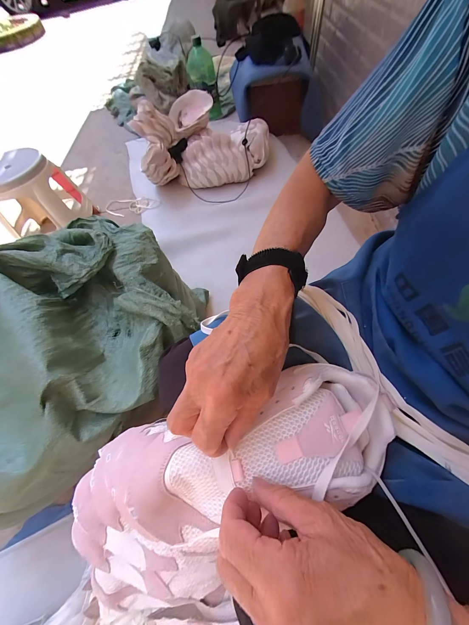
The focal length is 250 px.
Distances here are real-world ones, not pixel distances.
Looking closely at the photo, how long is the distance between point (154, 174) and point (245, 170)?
0.42 metres

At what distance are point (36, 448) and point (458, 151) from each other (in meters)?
0.56

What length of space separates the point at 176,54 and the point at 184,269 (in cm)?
195.0

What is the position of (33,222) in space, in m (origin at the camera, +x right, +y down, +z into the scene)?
(-0.988, -0.443, 1.247)

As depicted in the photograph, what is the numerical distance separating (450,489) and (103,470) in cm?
32.2

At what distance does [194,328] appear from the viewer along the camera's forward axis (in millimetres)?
477

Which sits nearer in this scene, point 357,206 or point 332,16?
point 357,206

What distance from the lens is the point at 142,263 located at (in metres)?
0.54

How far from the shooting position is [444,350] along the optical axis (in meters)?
0.24

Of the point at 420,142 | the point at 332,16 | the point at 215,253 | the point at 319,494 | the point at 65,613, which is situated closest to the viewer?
the point at 319,494

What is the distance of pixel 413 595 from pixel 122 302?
0.49 meters

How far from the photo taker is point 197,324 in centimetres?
47.8

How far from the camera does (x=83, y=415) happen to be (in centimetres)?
37.6

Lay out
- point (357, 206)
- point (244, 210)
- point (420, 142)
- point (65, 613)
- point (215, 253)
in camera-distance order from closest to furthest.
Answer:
point (420, 142) < point (357, 206) < point (65, 613) < point (215, 253) < point (244, 210)

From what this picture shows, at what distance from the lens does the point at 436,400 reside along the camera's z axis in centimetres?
24.6

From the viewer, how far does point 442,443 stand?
0.25 meters

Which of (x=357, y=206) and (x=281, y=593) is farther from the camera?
(x=357, y=206)

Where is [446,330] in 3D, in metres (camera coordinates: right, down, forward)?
(0.202, 0.017, 0.242)

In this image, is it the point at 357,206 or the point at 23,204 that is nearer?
the point at 357,206

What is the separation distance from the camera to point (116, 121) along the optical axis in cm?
188.8

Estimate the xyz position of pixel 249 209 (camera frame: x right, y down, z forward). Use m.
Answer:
(0.066, -0.451, 1.114)

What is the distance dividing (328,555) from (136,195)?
1441 mm

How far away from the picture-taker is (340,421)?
218mm
